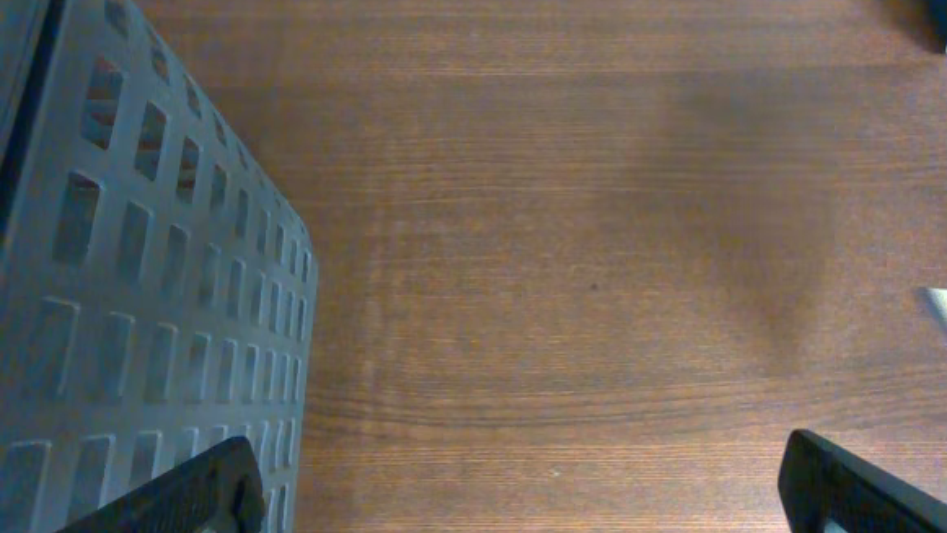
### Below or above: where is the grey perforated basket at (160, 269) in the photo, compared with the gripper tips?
above

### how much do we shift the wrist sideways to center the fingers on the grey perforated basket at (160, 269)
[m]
left by 0.127 m

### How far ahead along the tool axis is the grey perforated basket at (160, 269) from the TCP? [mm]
96 mm

